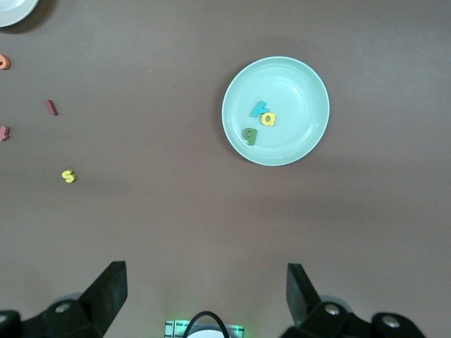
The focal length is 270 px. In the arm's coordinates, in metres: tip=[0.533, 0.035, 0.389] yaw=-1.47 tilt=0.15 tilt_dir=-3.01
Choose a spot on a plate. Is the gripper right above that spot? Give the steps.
Plate: pixel (282, 82)
Where the gripper would land: (218, 147)
Offset right in the image ≈ 0.122 m
Offset up in the image ≈ 0.122 m
Image right, in the arm's axes = (cos(yaw), sin(yaw)) = (cos(-1.47), sin(-1.47)) = (0.101, -0.995)
Image up, in the arm's axes = (-sin(yaw), cos(yaw)) = (0.995, 0.101)
Move = offset right × image right + offset up × image up = 0.122 × (0.101, -0.995) + 0.122 × (0.995, 0.101) = (0.134, -0.109) m
Target = tip + move = (0.533, 0.035) + (0.134, -0.109) = (0.667, -0.074) m
Length of the move = √(0.134² + (-0.109)²) = 0.173 m
Lined up (within 0.02 m)? 0.173 ≥ 0.02, so no
